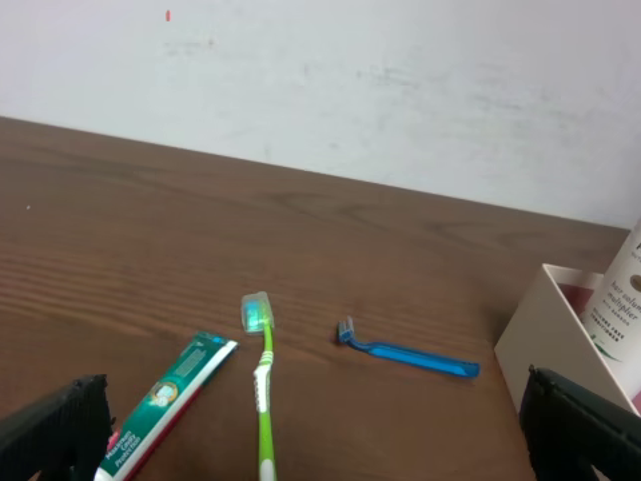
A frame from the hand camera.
Seen from the camera, the point at 422,372 lies at a depth of 333 millimetres.
Between the green toothbrush at 265,388 and the point at 594,127, the greater distance from the camera belongs to the point at 594,127.
The toothpaste tube at 164,408 is at a depth of 245 millimetres.
Of the point at 326,211 and the point at 445,436, the one in front from the camera's view is the point at 445,436.
The point at 143,255 has a depth from the camera of 384 millimetres.
